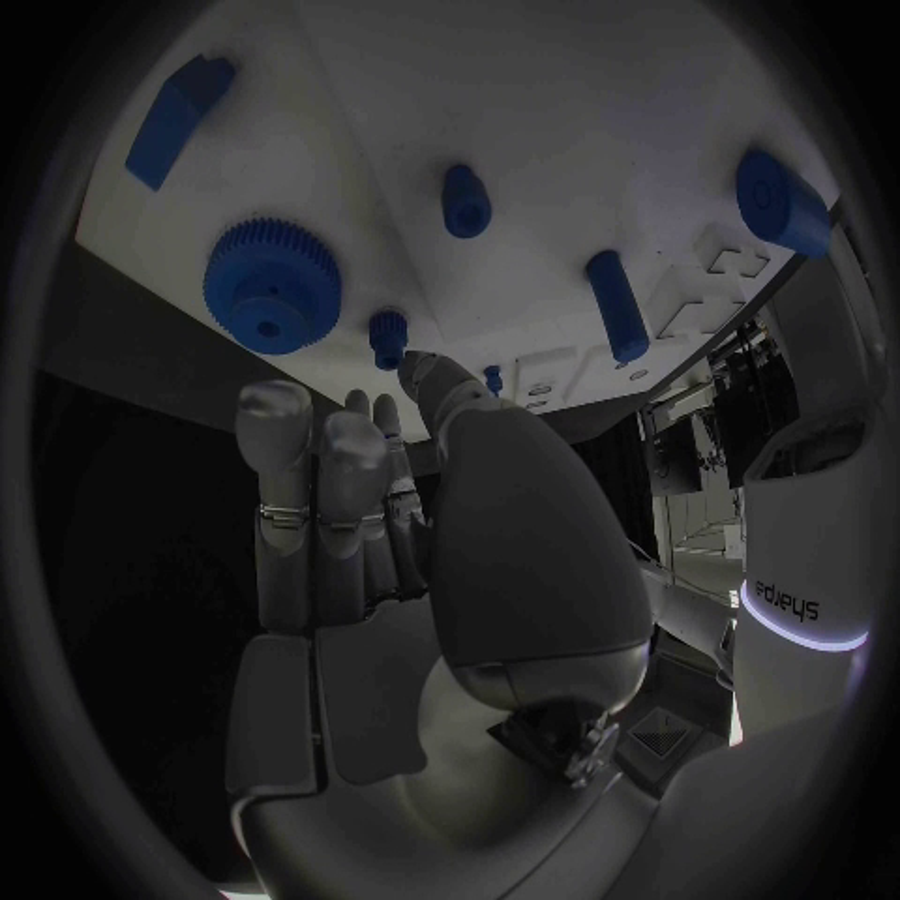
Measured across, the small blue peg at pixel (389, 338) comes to 2 cm.
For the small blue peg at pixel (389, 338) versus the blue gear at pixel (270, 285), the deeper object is the small blue peg.
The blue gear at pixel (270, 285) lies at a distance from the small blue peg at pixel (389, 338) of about 6 cm.
